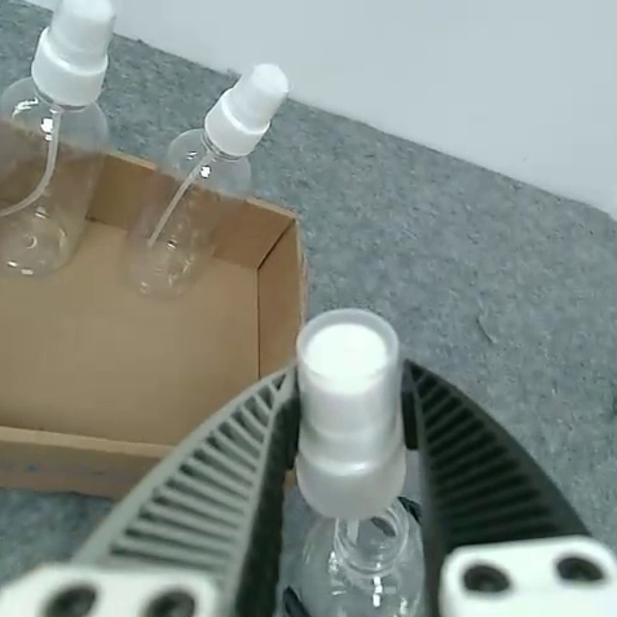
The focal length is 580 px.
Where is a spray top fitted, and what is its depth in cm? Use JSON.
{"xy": [237, 122], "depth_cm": 24.0}
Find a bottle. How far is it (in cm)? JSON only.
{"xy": [47, 145], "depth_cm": 24.0}
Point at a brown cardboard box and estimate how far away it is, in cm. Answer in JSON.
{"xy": [93, 374], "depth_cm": 28.0}
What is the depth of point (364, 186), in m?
0.496
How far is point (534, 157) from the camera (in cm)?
65.8
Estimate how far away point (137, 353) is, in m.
0.298
